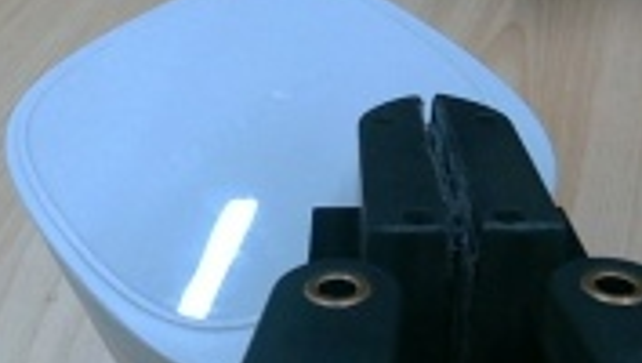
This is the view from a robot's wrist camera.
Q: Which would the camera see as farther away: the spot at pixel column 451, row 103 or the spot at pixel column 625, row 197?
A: spot at pixel column 625, row 197
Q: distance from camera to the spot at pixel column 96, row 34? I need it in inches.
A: 13.5
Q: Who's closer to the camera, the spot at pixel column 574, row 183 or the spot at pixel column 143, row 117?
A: spot at pixel column 143, row 117
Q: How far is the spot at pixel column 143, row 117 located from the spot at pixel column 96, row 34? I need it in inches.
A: 8.4
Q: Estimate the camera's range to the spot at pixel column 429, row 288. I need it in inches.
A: 3.4
